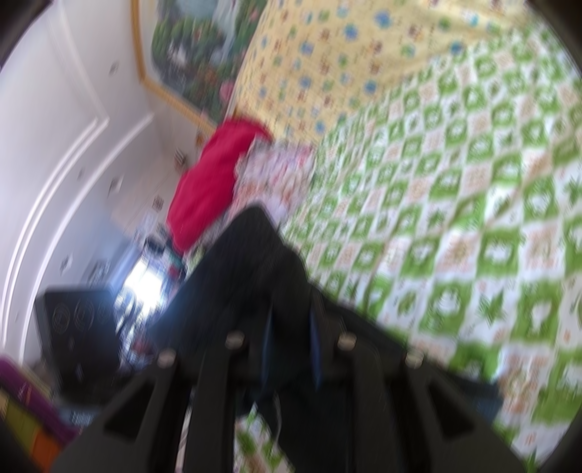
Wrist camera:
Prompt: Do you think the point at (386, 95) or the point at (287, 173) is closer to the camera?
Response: The point at (386, 95)

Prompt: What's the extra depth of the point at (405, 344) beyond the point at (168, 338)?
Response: 4.0 cm

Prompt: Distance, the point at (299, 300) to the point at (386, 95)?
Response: 44.7 cm

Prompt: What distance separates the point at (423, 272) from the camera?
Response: 17.4 cm

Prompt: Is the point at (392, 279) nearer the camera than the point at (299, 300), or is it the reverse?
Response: The point at (299, 300)

